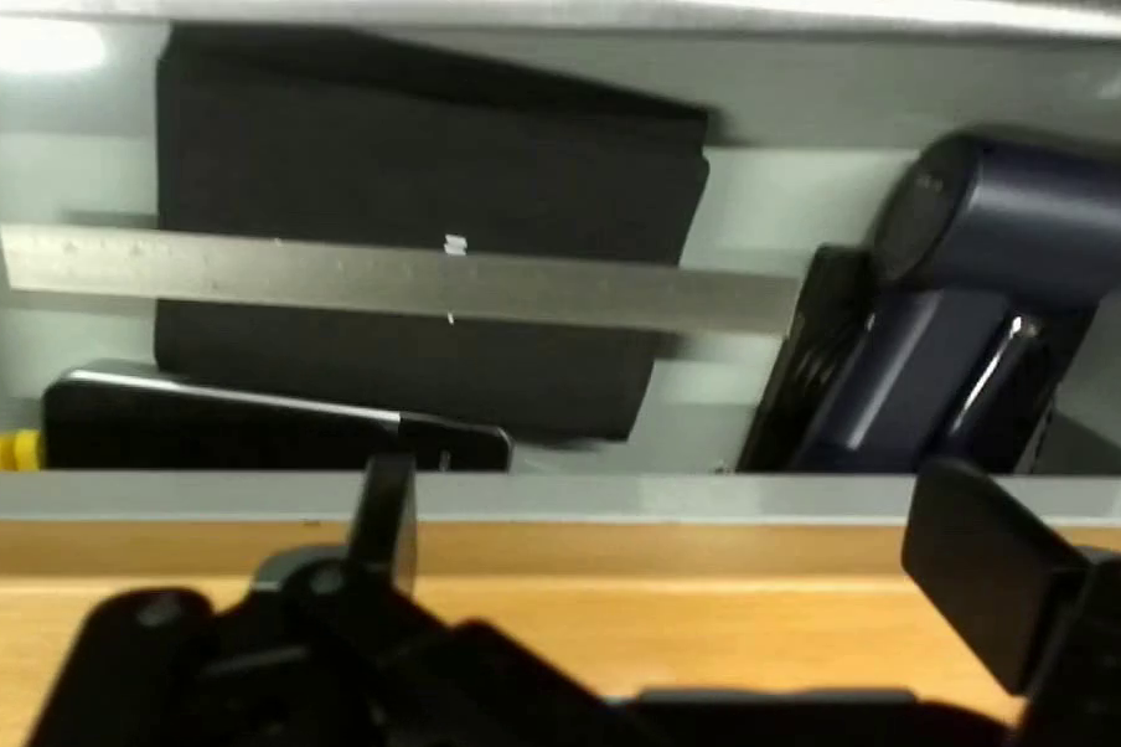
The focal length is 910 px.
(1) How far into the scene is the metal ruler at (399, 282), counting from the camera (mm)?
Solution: Approximately 346 millimeters.
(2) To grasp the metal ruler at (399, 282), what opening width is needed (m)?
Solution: Approximately 0.025 meters.
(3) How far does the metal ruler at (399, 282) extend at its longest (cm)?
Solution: Approximately 30.8 centimeters.
